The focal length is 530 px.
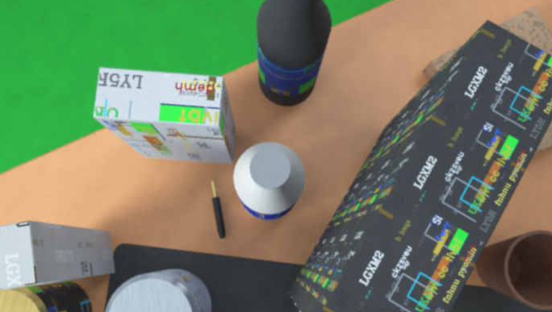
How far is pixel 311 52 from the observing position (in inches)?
16.46

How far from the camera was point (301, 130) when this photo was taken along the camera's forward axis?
0.55 metres

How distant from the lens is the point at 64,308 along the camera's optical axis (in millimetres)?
444

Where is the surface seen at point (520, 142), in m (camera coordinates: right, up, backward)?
(0.132, 0.007, -0.286)

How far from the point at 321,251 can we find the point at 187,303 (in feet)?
0.38

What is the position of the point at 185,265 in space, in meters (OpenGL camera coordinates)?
(-0.090, -0.109, -0.523)

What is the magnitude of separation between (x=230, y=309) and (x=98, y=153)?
8.18 inches

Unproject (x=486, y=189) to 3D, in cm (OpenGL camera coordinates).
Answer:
(11.2, -1.8, -28.1)

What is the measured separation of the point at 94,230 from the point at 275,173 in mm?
197

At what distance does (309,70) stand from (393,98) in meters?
0.14

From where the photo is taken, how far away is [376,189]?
0.33 meters

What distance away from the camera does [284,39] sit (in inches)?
15.83

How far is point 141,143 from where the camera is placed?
468 millimetres

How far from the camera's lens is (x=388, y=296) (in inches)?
10.61

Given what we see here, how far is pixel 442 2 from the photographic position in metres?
0.58

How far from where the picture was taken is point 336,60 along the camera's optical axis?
565 millimetres
